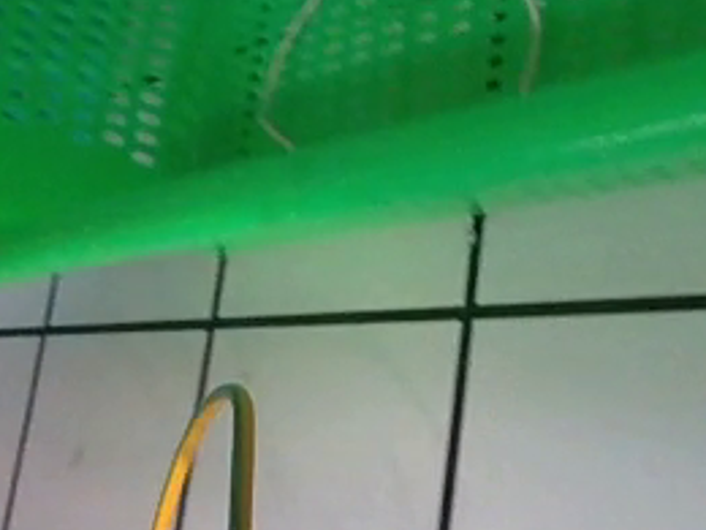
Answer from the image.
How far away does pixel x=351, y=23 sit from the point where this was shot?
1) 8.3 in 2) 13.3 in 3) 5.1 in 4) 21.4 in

2

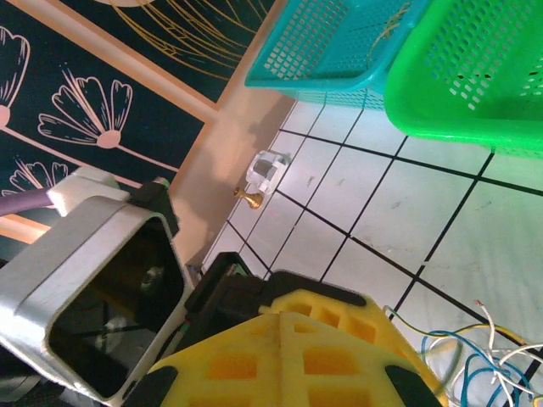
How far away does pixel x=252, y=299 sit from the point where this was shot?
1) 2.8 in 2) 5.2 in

2

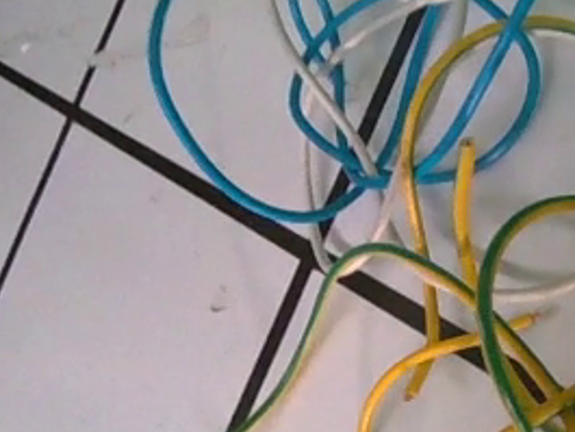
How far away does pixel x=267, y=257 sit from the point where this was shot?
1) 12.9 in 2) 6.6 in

2

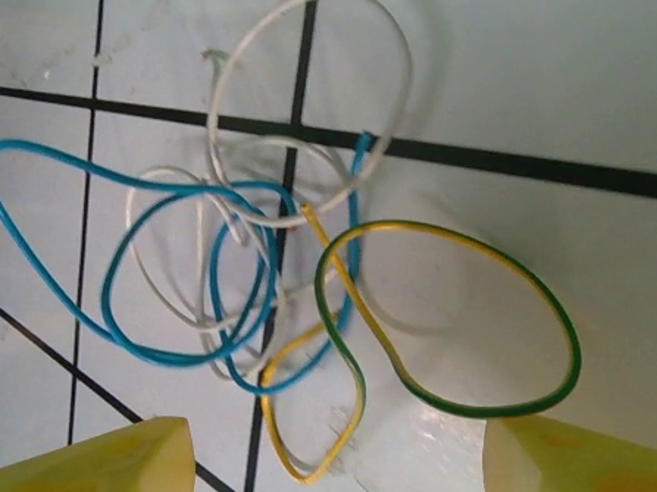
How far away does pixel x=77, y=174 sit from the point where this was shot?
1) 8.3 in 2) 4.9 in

1

